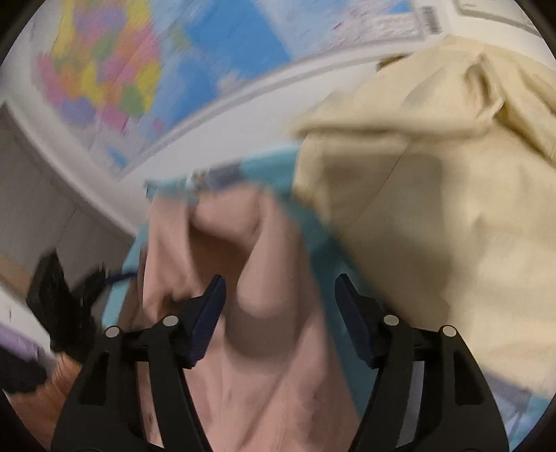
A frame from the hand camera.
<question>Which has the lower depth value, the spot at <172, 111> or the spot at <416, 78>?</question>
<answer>the spot at <416, 78></answer>
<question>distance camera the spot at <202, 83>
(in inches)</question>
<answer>10.0 inches</answer>
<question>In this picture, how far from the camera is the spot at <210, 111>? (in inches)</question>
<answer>11.8 inches</answer>
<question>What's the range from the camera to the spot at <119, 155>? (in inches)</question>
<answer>21.0 inches</answer>
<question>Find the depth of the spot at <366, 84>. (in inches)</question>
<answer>5.0 inches</answer>
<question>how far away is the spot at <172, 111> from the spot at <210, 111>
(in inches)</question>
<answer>3.7 inches</answer>
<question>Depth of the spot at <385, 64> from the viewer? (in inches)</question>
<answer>5.9 inches</answer>
